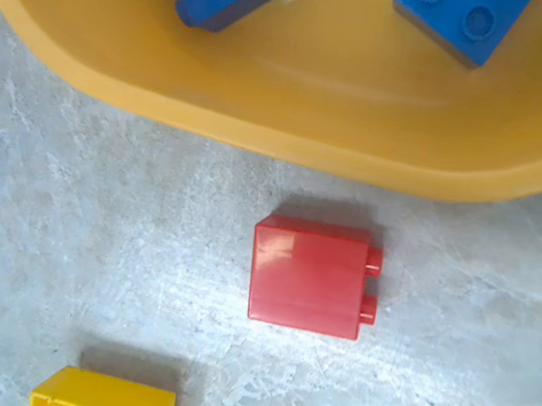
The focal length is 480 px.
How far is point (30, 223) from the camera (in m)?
0.19
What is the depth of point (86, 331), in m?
0.19
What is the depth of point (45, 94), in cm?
18.5
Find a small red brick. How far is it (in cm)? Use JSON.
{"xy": [312, 278], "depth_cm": 15.8}
